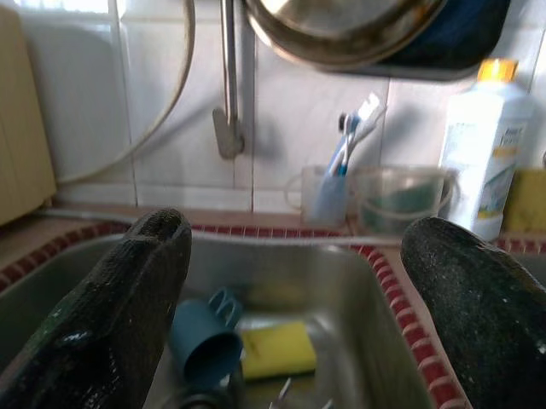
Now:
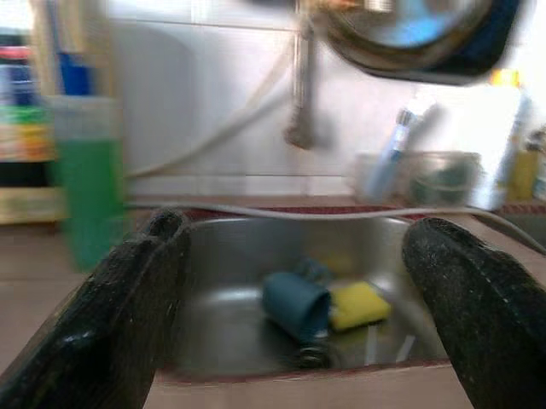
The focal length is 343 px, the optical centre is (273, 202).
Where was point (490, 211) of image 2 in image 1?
hidden
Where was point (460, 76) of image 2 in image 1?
[438, 69]
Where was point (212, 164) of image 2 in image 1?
[144, 171]
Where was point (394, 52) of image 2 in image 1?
[332, 40]
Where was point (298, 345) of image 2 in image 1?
[189, 391]
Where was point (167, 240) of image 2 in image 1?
on the gripper
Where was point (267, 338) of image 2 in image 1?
[163, 376]
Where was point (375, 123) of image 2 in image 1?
[332, 130]
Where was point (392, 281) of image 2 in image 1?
[334, 322]
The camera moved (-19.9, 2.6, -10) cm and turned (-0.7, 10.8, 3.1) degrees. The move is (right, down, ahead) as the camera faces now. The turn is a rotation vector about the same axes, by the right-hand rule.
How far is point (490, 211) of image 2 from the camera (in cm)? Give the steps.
Same point in image 1: hidden, so can't triangulate
Depth by eye ≈ 59.0 cm
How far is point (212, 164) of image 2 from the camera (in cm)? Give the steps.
Same point in image 1: (144, 171)
Lens distortion: small
Corrected for the turn = (144, 171) rotated by (0.7, -10.8, -3.1) degrees = (62, 173)
Parallax in x = 62 - 212 = -150 px
Pixels from centre = 62 - 273 = -211 px
Depth = (focal length · move right - pixels from centre · move ahead) / parallax = (343 · (-19.9) - (-211) · (-10)) / (-150) = (-6825.7 - 2110) / (-150) = -8935.7 / (-150) = 59.6 cm
